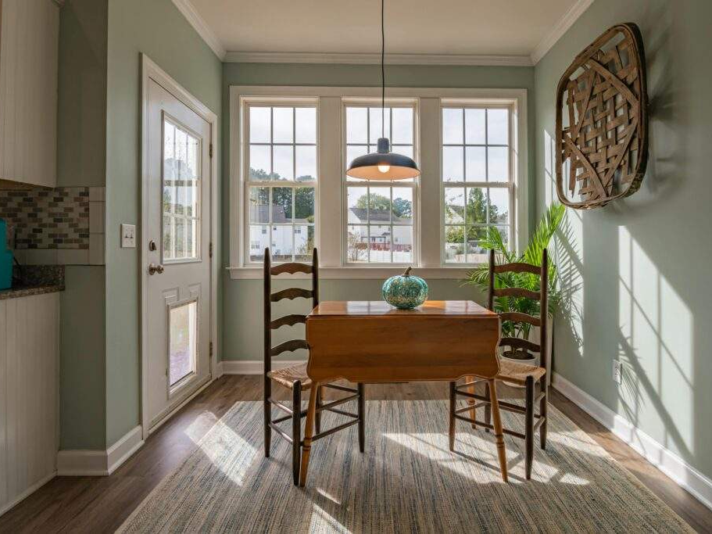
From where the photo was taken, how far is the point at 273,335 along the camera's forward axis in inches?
141

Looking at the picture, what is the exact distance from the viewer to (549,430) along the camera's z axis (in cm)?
249

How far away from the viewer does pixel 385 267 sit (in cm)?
363

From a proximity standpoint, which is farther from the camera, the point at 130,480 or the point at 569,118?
the point at 569,118

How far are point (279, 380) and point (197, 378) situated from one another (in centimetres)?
136

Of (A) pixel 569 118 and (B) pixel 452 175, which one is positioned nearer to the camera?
(A) pixel 569 118

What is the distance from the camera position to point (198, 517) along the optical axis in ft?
5.53

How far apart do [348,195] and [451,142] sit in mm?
996

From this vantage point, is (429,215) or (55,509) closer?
(55,509)

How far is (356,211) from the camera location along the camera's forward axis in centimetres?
368

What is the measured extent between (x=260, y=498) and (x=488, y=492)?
966mm

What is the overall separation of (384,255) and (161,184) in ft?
6.05

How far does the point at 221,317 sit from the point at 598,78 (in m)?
3.13

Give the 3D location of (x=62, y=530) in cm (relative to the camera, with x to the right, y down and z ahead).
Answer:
(-109, 98, 160)

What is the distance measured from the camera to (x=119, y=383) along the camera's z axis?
211 cm

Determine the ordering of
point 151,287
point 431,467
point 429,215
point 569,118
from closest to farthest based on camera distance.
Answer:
1. point 431,467
2. point 151,287
3. point 569,118
4. point 429,215

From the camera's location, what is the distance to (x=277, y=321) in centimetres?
224

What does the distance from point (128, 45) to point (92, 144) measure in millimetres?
587

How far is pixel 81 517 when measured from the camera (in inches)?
65.9

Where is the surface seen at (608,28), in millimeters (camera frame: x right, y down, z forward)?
(1474, -1392, 2531)

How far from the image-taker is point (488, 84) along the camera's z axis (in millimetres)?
3653

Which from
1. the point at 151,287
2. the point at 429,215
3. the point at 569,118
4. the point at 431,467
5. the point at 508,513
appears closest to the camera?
the point at 508,513

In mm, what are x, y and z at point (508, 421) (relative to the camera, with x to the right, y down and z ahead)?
(928, 937, 2635)
